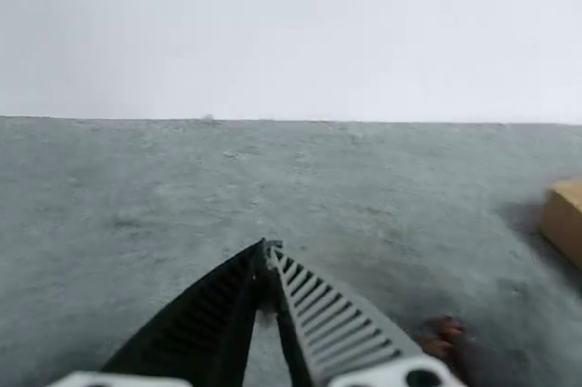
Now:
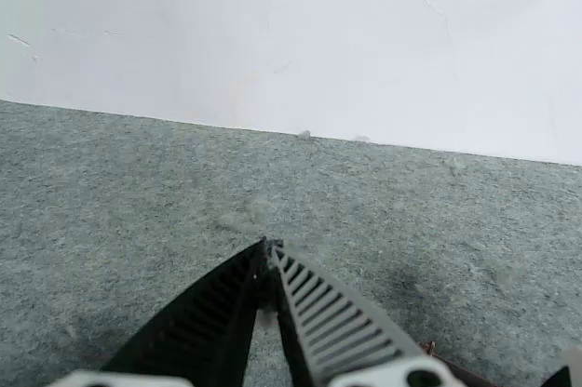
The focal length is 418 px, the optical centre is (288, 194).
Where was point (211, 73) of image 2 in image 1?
[95, 63]
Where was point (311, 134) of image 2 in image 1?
[214, 117]
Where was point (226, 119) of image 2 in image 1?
[120, 110]
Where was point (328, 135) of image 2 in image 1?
[229, 116]
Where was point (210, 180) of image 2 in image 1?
[106, 176]
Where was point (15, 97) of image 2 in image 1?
out of view
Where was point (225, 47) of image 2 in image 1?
[106, 34]
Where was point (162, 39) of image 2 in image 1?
[33, 30]
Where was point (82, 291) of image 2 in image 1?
out of view
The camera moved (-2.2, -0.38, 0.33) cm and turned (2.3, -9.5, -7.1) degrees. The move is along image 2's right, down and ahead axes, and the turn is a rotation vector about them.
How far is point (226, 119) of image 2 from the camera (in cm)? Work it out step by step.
Match in image 1: (120, 110)
Lens distortion: small
Without the rotation = (120, 110) rotated by (-2.3, 9.5, 7.1) degrees = (207, 116)
Shift in x = 207 - 226 = -19 px
Pixels from centre = 207 - 288 = -81 px
Depth = (focal length * move right - pixels from centre * move ahead) / shift = (418 * (-2.2) - (-81) * 0.33) / (-19) = (-919.6 - (-26.73)) / (-19) = -892.87 / (-19) = 47.0 cm
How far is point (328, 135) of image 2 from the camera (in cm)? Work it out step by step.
Match in image 1: (229, 116)
Lens distortion: small
Without the rotation = (229, 116) rotated by (-2.3, 9.5, 7.1) degrees = (308, 131)
Shift in x = 308 - 328 = -20 px
Pixels from centre = 308 - 288 = 20 px
Depth = (focal length * move right - pixels from centre * move ahead) / shift = (418 * (-2.2) - 20 * 0.33) / (-20) = (-919.6 - 6.6) / (-20) = -926.2 / (-20) = 46.3 cm
